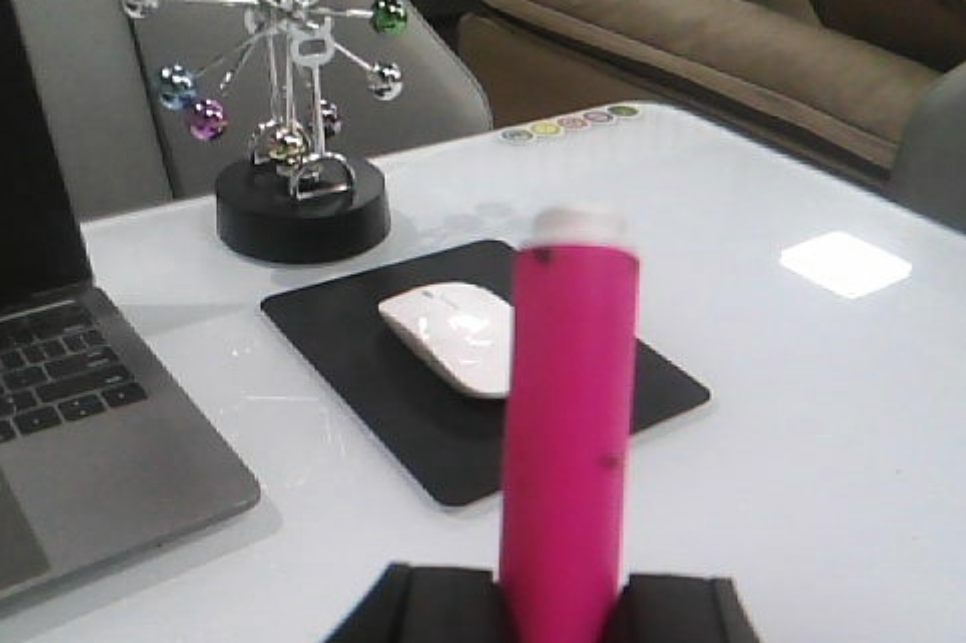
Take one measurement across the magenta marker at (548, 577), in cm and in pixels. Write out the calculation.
True size ~ 1.3 cm
Edge pixels: (500, 574), (618, 582)
Apparent size = sqrt((618 - 500)**2 + (582 - 574)**2) = 118 px
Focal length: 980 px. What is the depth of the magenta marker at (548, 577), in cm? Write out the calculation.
Depth = focal length * true size / apparent size = 980 * 1.3 / 118 = 10.8 cm
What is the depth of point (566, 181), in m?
0.71
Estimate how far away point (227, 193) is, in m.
0.59
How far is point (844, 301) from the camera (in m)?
0.60
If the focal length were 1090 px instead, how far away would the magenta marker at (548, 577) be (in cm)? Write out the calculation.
Depth = focal length * true size / apparent size = 1090 * 1.3 / 118 = 12.0 cm
